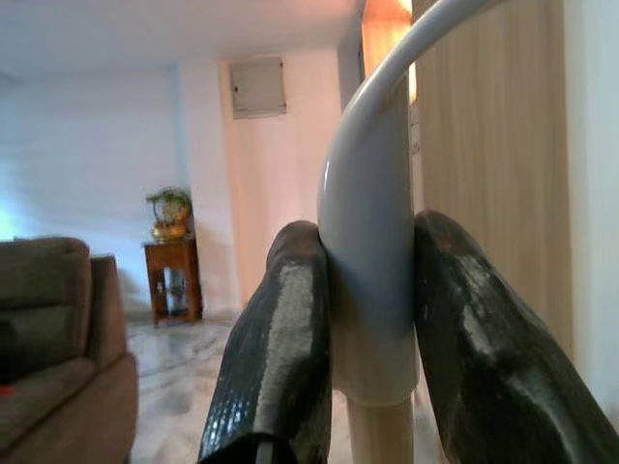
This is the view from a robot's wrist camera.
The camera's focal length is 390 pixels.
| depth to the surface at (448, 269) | 6.8 centimeters. |
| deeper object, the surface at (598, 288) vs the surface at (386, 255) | The surface at (598, 288). |
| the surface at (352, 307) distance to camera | 8.5 centimeters. |
